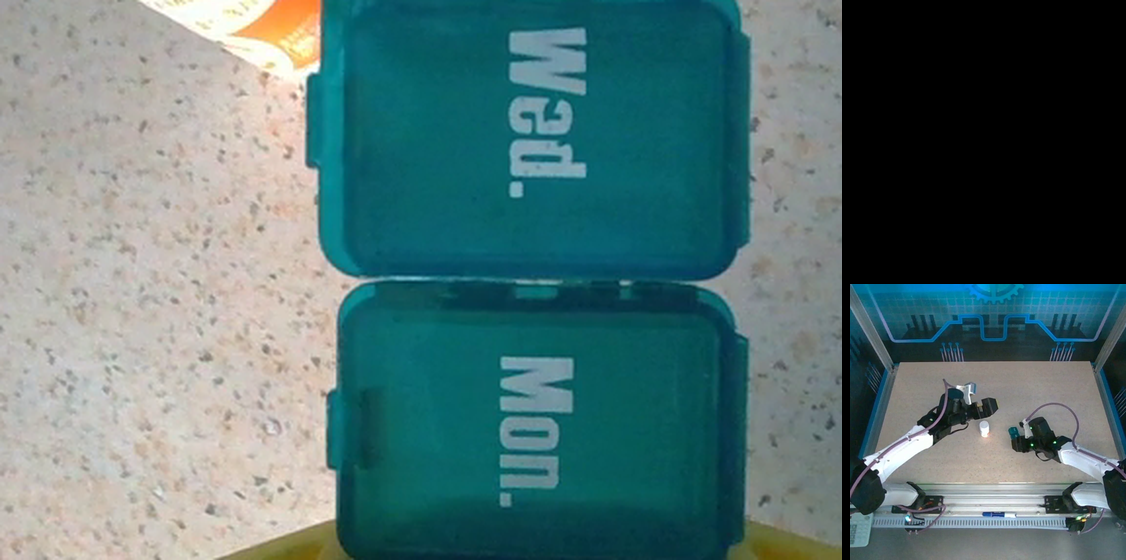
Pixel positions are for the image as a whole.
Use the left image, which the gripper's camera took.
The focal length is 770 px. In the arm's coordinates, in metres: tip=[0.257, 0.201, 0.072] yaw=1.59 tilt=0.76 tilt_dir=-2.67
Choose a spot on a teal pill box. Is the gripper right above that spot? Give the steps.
Teal pill box: pixel (534, 307)
Where the gripper would land: (537, 558)
Error right in the picture ≈ 0.010 m
Error up in the picture ≈ 0.027 m
Picture right, in the arm's axes = (cos(yaw), sin(yaw)) = (cos(1.59), sin(1.59)) = (-0.019, 1.000)
Picture up, in the arm's axes = (-sin(yaw), cos(yaw)) = (-1.000, -0.019)
Move = error right × picture right + error up × picture up = 0.010 × (-0.019, 1.000) + 0.027 × (-1.000, -0.019) = (-0.027, 0.009) m
New position = tip + move = (0.257, 0.201) + (-0.027, 0.009) = (0.230, 0.210) m
Length of the move = √((-0.027)² + 0.009²) = 0.028 m
Lined up (within 0.02 m)? 0.028 ≥ 0.02, so no
